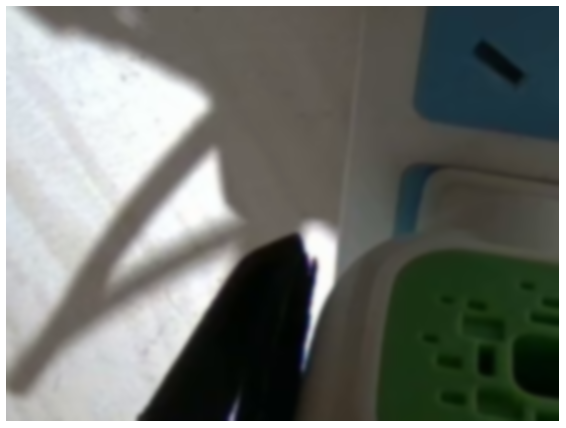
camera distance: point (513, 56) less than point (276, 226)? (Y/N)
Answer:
Y
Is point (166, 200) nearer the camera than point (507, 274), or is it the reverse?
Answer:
Point (507, 274).
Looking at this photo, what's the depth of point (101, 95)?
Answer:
Roughly 197 millimetres.
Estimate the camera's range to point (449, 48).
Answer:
About 126 millimetres.
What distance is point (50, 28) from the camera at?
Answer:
I'd estimate 192 millimetres.
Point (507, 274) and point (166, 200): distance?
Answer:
I get 126 millimetres.
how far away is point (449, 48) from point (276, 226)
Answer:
About 84 millimetres apart.
